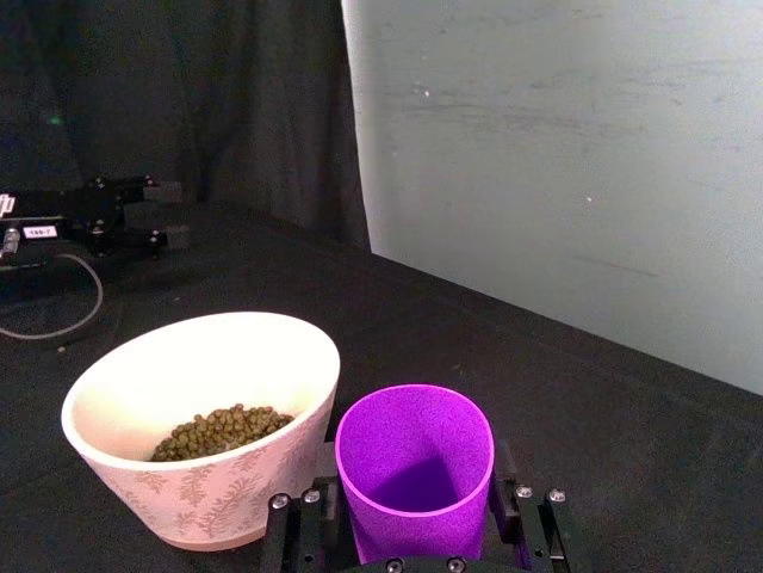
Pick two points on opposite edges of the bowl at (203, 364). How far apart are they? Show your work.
True size ≈ 12.9 cm
Opposite edges: (125, 502), (304, 322)
Size in the image = √((304 - 125)² + (502 - 322)²) = 254 px
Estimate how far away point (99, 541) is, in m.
0.239
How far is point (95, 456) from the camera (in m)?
0.190
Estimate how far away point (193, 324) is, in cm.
29.0
